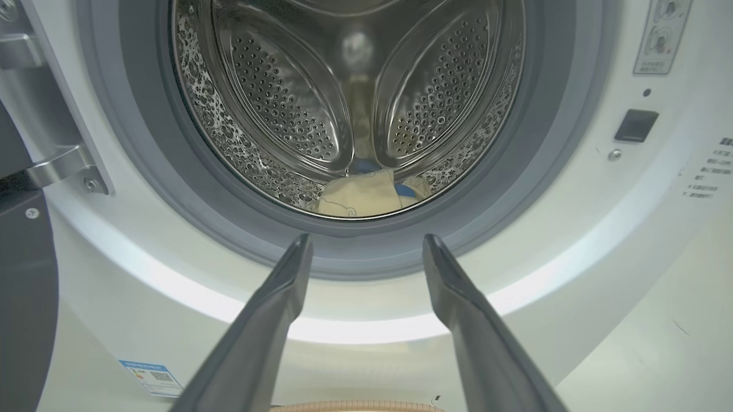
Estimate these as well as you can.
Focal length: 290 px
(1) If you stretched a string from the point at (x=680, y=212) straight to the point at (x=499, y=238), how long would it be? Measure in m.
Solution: 0.129 metres
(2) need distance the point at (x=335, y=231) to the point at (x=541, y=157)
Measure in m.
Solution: 0.193 metres
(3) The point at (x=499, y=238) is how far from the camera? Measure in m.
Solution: 0.246 metres
